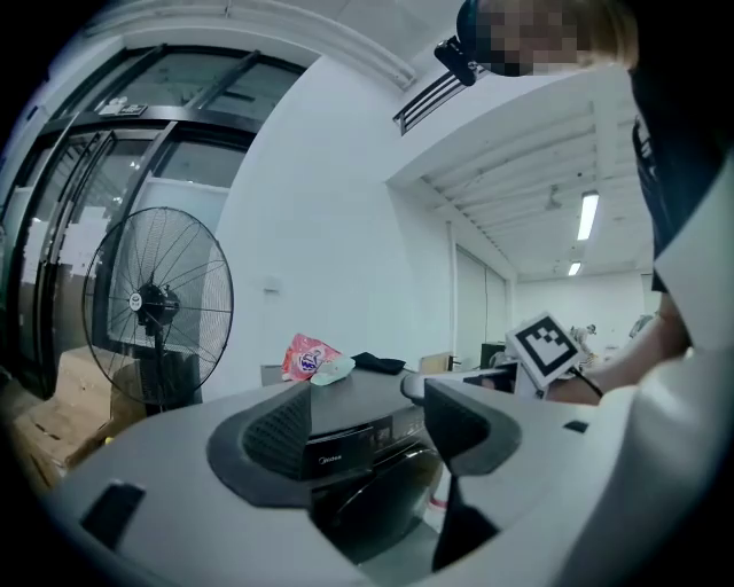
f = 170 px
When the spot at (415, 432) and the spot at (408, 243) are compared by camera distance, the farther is the spot at (408, 243).
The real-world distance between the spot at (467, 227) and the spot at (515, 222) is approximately 2.6 ft.
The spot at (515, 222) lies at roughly 6.9 ft from the camera.
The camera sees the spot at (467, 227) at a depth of 8.1 ft.
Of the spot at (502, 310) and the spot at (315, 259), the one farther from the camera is the spot at (502, 310).
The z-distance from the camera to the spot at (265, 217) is 3.1 ft.
